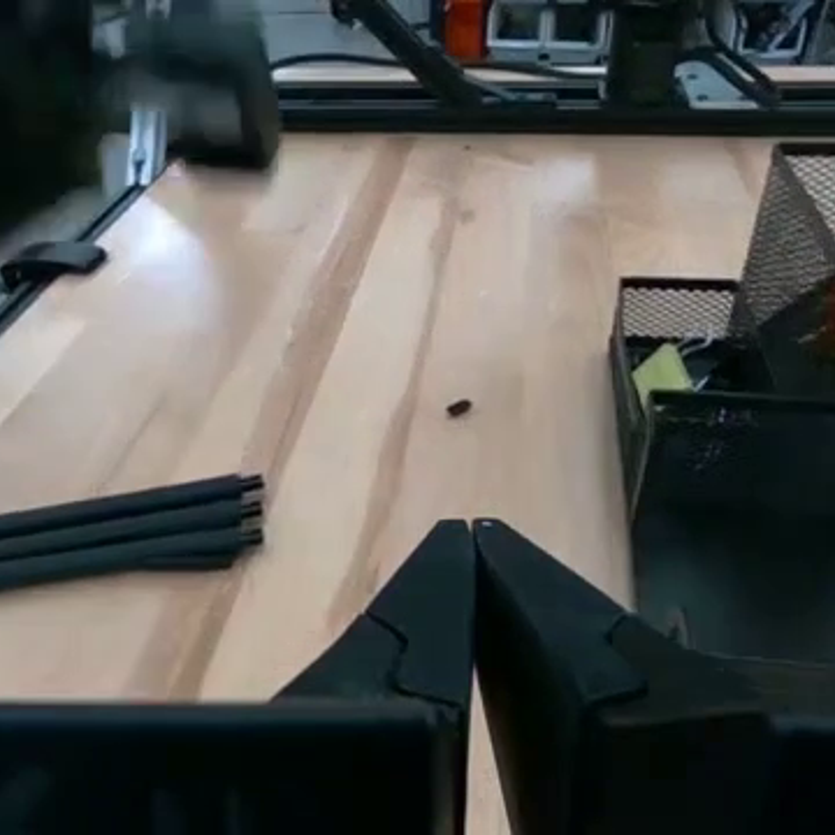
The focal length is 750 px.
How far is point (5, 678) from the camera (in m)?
0.237
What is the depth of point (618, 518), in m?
0.276
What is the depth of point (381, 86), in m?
0.621
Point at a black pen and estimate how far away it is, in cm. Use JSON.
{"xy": [191, 553], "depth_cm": 27.0}
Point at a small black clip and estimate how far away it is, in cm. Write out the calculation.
Location: (47, 258)
Edges: (0, 272), (102, 250)
Size in pixels = √((102 − 0)² + (272 − 250)²) = 104 px
Physical size ≈ 6.0 cm
Depth = focal length × physical size ÷ size in pixels = 750 × 6.0 ÷ 104 = 43.3 cm
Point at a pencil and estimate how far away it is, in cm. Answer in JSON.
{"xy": [35, 520], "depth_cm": 28.2}
